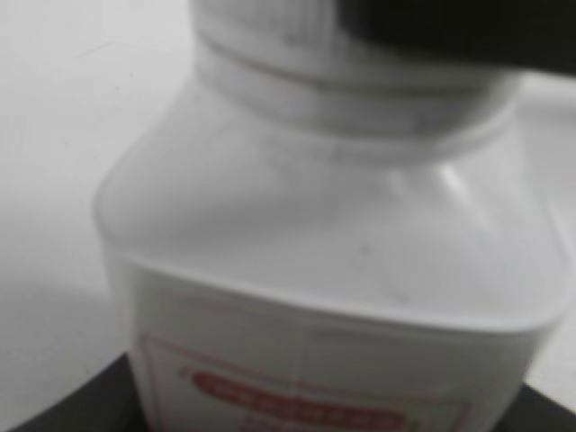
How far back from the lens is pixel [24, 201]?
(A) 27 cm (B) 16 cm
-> (B) 16 cm
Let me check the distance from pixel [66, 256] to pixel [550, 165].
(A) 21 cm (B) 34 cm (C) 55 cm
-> (A) 21 cm
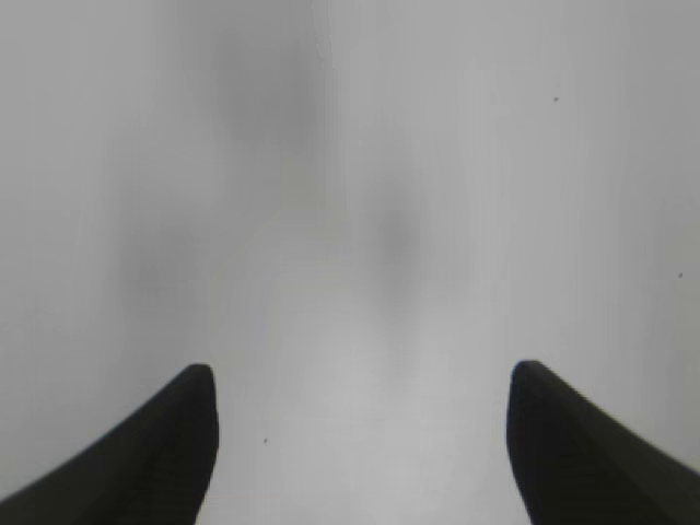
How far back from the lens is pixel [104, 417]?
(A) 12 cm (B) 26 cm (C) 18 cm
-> (B) 26 cm
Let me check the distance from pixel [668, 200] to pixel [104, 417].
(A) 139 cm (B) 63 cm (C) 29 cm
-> (C) 29 cm
